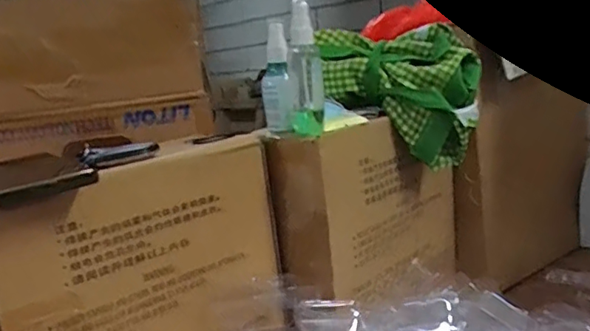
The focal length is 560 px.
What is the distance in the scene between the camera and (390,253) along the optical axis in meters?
0.67

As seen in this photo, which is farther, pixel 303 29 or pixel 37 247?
pixel 303 29

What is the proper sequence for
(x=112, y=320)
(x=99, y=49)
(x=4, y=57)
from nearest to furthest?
(x=112, y=320) → (x=4, y=57) → (x=99, y=49)

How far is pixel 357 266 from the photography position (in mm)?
624

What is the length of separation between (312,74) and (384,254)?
9.09 inches

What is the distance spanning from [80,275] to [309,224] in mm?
233

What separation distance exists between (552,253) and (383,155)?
41.8cm

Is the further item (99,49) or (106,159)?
(99,49)

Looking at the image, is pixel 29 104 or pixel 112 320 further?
pixel 29 104

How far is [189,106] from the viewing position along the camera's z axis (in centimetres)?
75.5

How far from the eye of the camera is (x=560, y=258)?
0.88m

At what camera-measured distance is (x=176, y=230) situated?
53.7 cm

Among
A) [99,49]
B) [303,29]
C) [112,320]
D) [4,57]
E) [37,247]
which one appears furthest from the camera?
[99,49]

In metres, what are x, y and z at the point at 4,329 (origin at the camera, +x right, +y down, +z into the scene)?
(-0.235, 0.133, 0.448)

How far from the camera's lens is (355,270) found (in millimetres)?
620

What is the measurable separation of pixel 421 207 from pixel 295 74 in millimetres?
258

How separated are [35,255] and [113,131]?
1.045 feet

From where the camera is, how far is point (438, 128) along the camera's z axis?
0.64 metres

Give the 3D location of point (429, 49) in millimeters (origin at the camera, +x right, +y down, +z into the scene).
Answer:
(159, -137, 655)

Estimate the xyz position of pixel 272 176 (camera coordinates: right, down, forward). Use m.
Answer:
(-0.025, 0.012, 0.605)

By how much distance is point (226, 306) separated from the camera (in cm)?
57.9

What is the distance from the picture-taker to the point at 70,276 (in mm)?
476

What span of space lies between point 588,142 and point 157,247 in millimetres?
770
